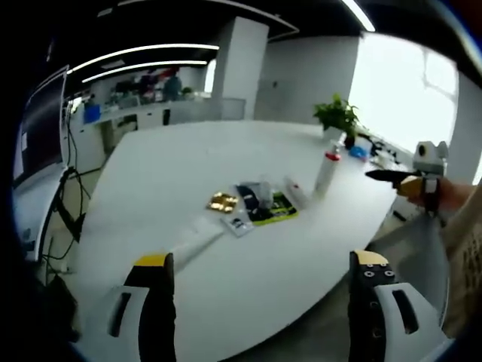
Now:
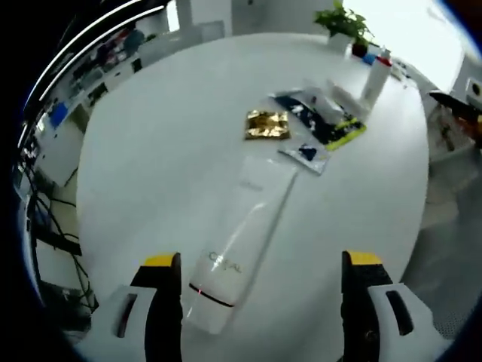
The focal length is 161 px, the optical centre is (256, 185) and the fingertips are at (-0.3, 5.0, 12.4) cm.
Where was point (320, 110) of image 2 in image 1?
[260, 199]
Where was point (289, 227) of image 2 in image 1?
[197, 264]
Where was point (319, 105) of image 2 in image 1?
[260, 195]
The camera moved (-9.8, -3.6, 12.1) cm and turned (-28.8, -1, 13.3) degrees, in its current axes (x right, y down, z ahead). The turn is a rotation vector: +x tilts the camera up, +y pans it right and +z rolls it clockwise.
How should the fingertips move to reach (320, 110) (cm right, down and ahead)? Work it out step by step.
Match in image 1: (260, 199)
Lens distortion: too large to triangulate
Depth ≈ 21.1 cm
Right of the camera ≈ 9.8 cm
Down from the camera ≈ -11.5 cm
Offset = (right, down, depth) - fingertips = (9.8, -11.5, 21.1) - (-0.3, 5.0, 12.4) = (10.1, -16.5, 8.7) cm
Between the fingers? no
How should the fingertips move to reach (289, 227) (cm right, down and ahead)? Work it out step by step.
Match in image 1: (197, 264)
Lens distortion: noticeable, but triangulation still works here
With the camera's turn undone = (197, 264) rotated by (28.8, 1, -13.3) degrees = (215, 187)
Disparity in x = 215 - 289 = -74 px
Pixels from centre = 215 - 256 = -41 px
Depth = (focal length · move right - pixels from centre · move ahead) / disparity = (161 · (-9.8) - (-41) · 12.1) / (-74) = (-1577.8 - (-496.1)) / (-74) = -1081.7 / (-74) = 14.6 cm
Right of the camera = (x - centre x) · depth / focal length = (289 - 256) · 14.6 / 161 = 3.0 cm
Down from the camera = (y - centre y) · depth / focal length = (227 - 185) · 14.6 / 161 = 3.8 cm
Offset = (right, down, depth) - fingertips = (3.0, 3.8, 14.6) - (-0.3, 5.0, 12.4) = (3.3, -1.2, 2.2) cm
Between the fingers? no
